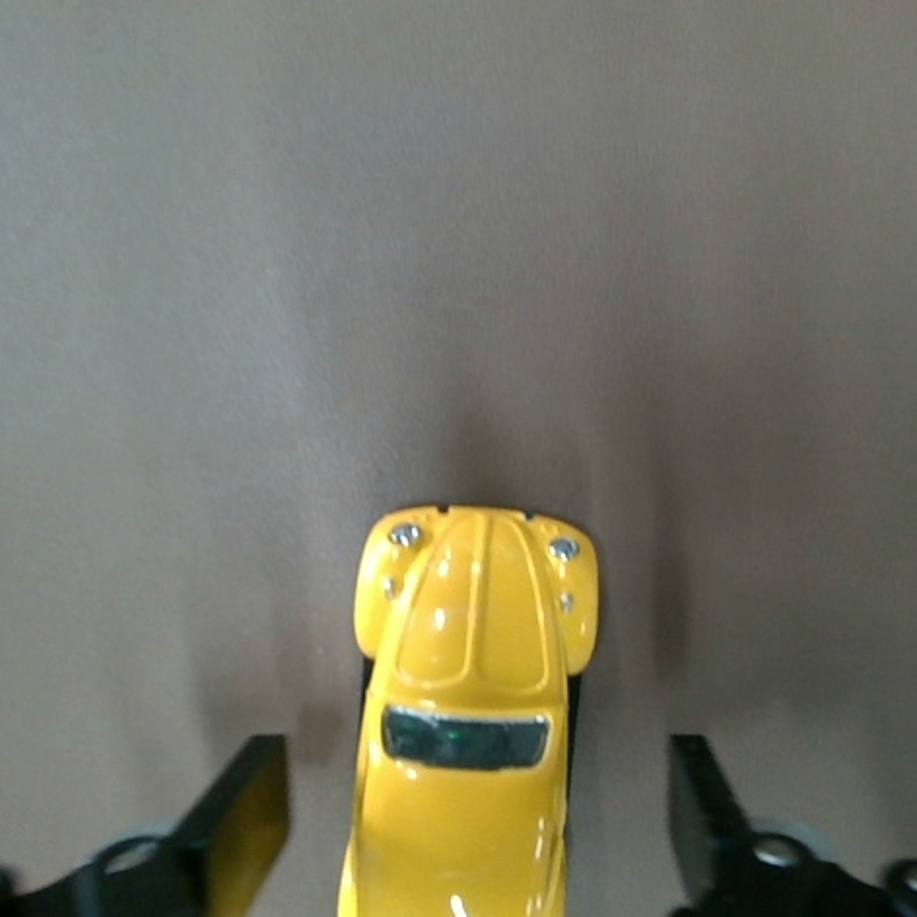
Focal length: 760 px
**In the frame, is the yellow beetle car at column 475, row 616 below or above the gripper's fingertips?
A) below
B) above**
B) above

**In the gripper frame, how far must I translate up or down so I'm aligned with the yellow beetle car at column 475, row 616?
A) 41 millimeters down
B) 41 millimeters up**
B) 41 millimeters up

